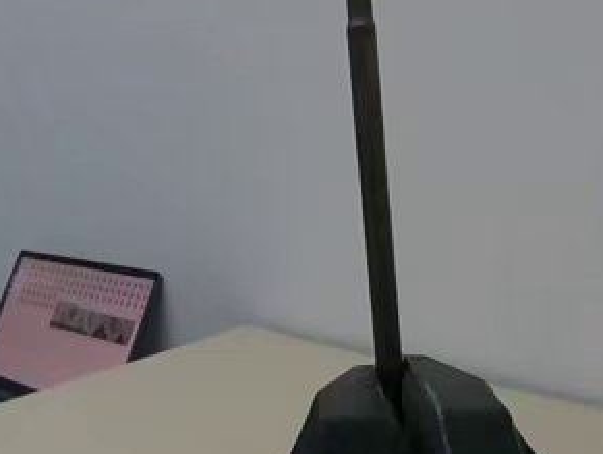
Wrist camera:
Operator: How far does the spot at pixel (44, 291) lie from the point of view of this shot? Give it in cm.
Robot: 120.4 cm from the camera.
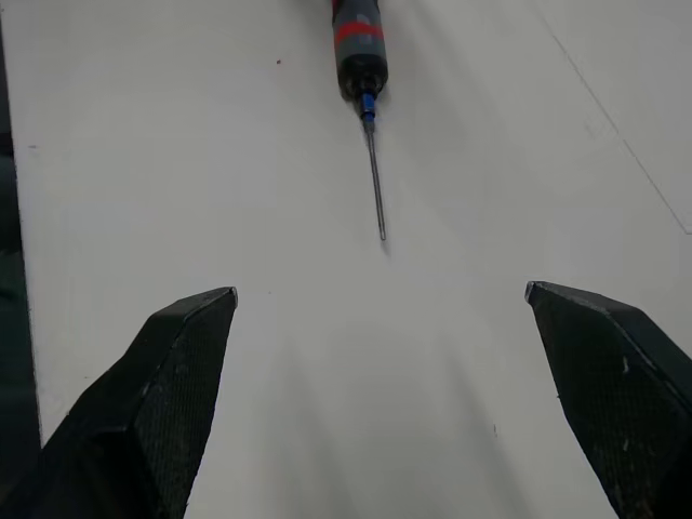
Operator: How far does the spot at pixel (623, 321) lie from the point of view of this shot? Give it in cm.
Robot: 7.2 cm from the camera.
